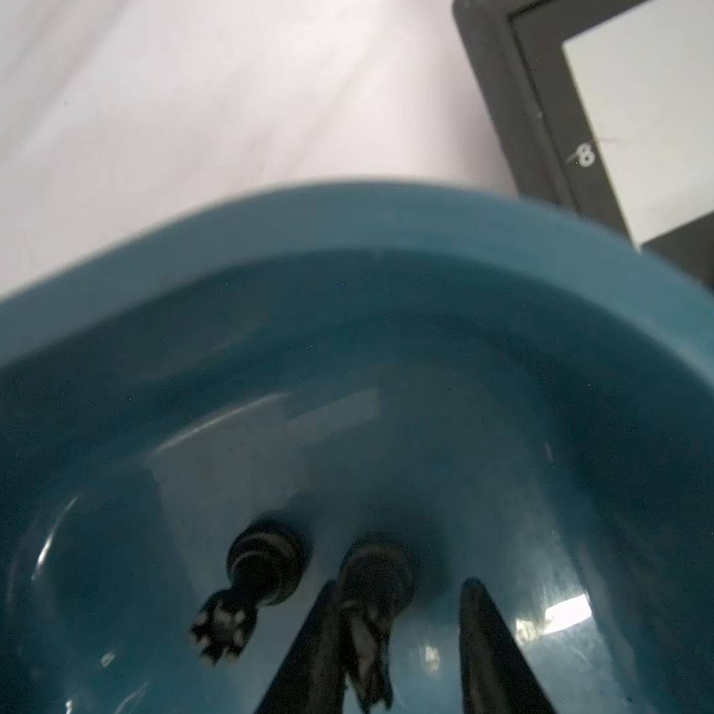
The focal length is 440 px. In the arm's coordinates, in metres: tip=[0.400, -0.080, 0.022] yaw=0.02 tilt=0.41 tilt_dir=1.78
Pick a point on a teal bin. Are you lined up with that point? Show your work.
Teal bin: at (395, 220)
Going straight down, the gripper lands at: (400, 611)
Error right in the image ≈ 0.004 m
Error up in the image ≈ 0.065 m
Image right, in the arm's axes = (cos(yaw), sin(yaw)) = (cos(0.02), sin(0.02)) = (1.000, 0.020)
Image up, in the arm's axes = (-sin(yaw), cos(yaw)) = (-0.020, 1.000)
Move = error right × image right + error up × image up = 0.004 × (1.000, 0.020) + 0.065 × (-0.020, 1.000) = (0.003, 0.065) m
Target = tip + move = (0.400, -0.080) + (0.003, 0.065) = (0.403, -0.015) m
Length of the move = √(0.003² + 0.065²) = 0.065 m
Lined up (within 0.02 m)? 0.065 ≥ 0.02, so no
